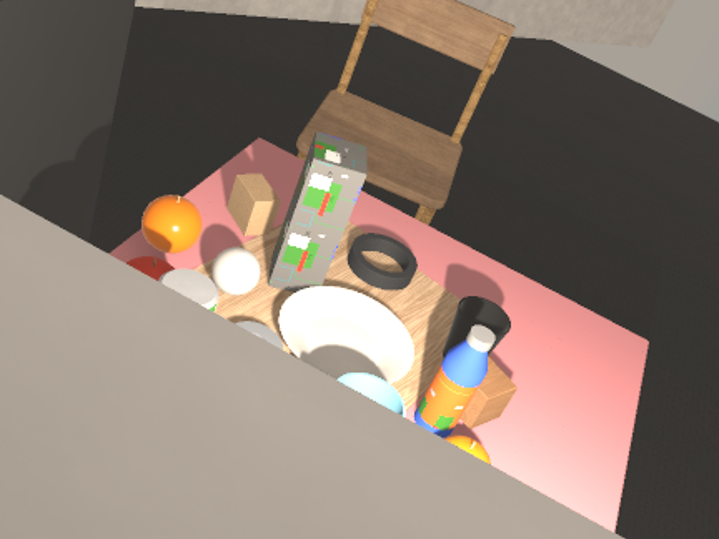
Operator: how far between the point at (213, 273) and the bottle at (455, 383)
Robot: About 13.2 inches.
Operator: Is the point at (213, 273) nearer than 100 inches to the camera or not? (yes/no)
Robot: Yes.
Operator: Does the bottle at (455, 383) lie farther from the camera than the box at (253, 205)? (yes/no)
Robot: No.
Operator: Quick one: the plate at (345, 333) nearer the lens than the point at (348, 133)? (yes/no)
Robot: Yes.
